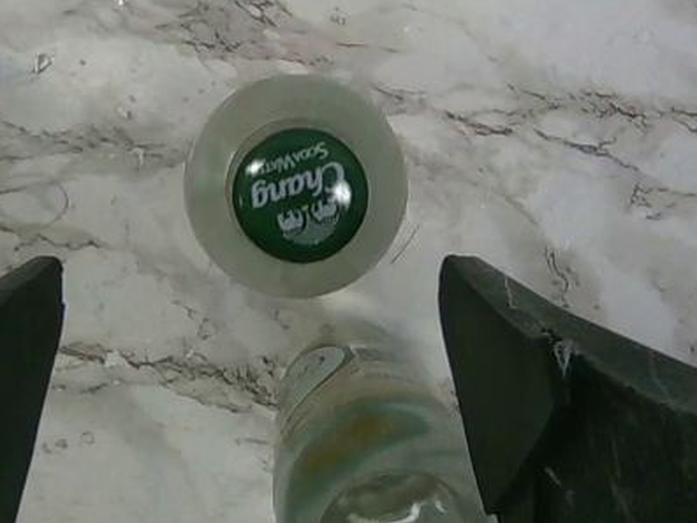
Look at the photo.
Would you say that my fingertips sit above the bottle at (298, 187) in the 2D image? No.
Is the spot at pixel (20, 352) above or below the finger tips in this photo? The spot at pixel (20, 352) appears below the finger tips in the photo.
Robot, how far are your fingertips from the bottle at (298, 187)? Around 0.025 metres to the bottle at (298, 187).
